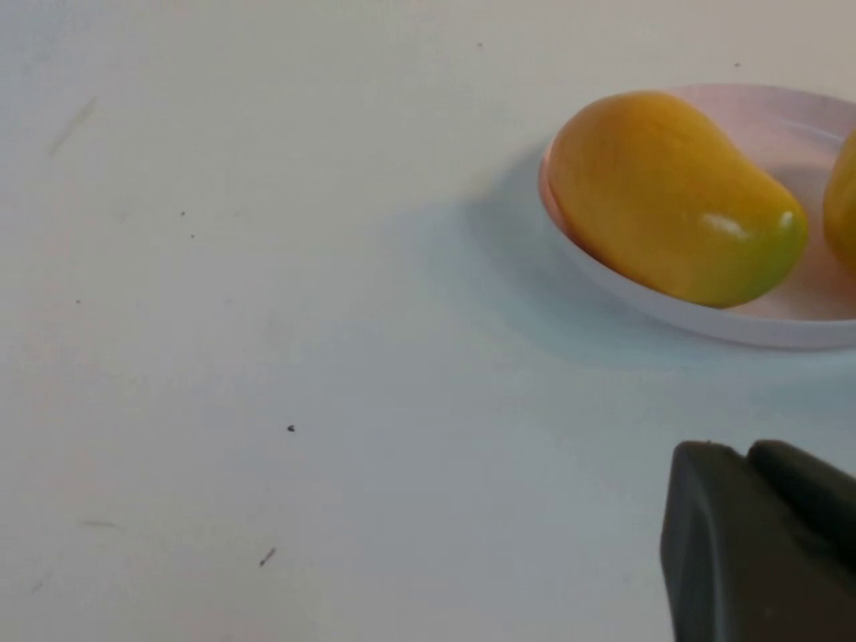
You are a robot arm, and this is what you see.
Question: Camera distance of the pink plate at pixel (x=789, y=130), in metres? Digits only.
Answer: 0.40

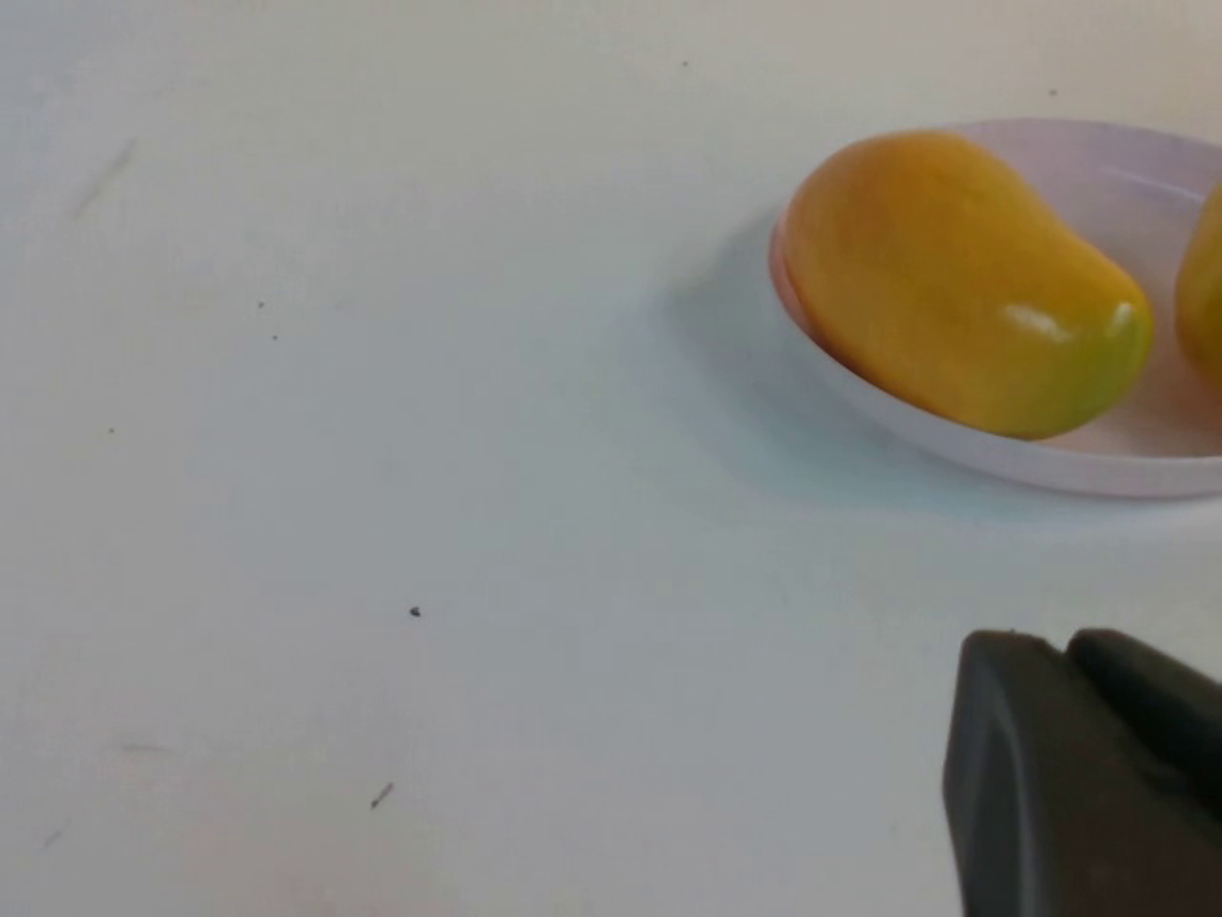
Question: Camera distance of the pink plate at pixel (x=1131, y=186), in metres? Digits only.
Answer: 0.40

